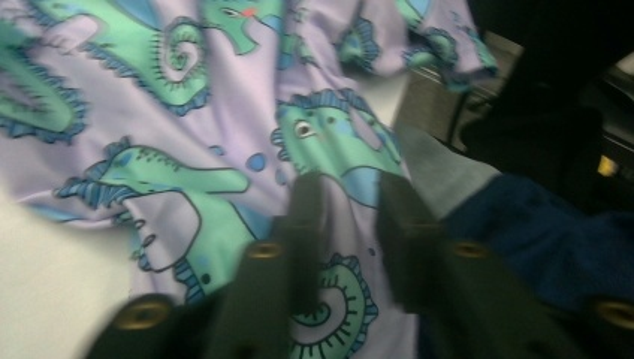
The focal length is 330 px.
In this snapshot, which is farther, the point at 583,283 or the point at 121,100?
the point at 583,283

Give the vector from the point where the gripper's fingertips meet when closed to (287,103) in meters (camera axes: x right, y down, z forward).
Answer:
(-0.023, -0.040, 0.028)

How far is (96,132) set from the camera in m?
0.132

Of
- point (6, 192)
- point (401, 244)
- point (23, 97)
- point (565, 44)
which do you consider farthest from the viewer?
point (565, 44)

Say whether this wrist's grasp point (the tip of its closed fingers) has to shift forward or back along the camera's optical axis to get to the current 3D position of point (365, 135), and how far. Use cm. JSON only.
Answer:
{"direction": "forward", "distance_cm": 2.1}

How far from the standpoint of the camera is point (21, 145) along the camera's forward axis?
0.378ft

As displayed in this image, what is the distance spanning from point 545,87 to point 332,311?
394 millimetres

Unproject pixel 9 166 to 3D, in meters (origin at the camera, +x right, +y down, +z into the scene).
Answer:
(-0.104, -0.004, 0.109)

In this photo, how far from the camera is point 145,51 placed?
14.8 cm

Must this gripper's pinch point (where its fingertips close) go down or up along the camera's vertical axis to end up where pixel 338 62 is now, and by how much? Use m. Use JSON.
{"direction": "up", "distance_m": 0.068}

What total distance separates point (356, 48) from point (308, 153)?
0.071 m

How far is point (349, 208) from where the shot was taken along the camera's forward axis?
4.19 inches

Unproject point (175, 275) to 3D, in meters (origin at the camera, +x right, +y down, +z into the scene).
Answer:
(-0.039, 0.026, 0.089)

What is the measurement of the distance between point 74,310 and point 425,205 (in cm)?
12.2

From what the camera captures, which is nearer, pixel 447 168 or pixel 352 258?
pixel 352 258

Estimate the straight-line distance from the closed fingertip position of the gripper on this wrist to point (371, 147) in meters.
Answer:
0.029

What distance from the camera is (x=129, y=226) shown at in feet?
0.363

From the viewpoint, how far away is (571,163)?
36.2 centimetres

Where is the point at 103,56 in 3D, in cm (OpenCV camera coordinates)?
(-9.6, -5.5, 14.4)

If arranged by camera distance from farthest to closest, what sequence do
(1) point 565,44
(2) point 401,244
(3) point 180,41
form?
(1) point 565,44, (3) point 180,41, (2) point 401,244

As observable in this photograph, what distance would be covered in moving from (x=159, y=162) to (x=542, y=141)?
1.343 feet

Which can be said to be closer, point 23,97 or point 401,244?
point 401,244

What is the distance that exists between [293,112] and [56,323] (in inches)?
4.43

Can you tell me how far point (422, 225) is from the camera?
0.260ft

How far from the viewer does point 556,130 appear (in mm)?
374

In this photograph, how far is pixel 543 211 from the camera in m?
0.234

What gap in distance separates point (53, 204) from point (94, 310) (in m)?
0.039
